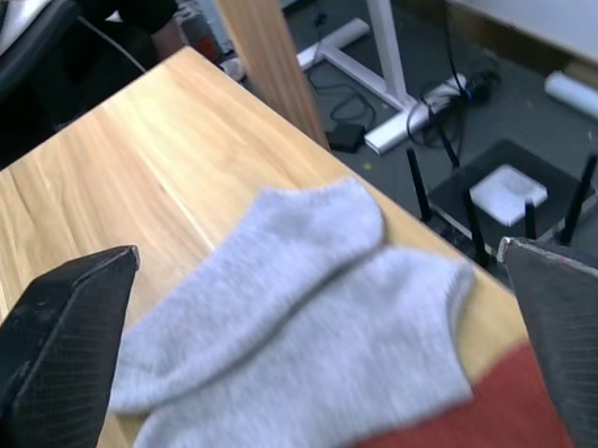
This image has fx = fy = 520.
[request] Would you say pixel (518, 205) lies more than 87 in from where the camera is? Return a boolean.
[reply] false
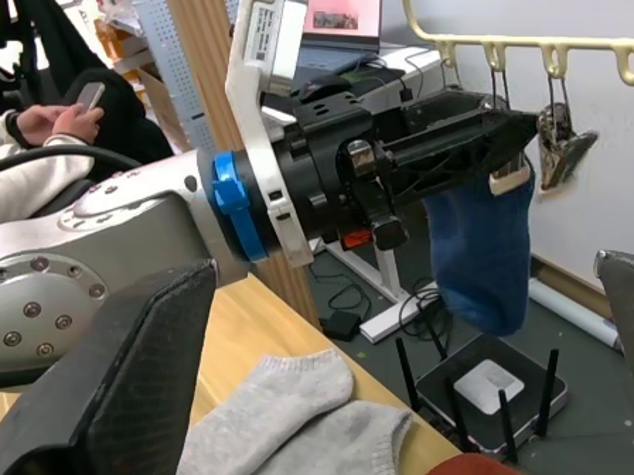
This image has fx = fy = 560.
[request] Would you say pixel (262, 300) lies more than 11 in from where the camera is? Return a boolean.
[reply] true
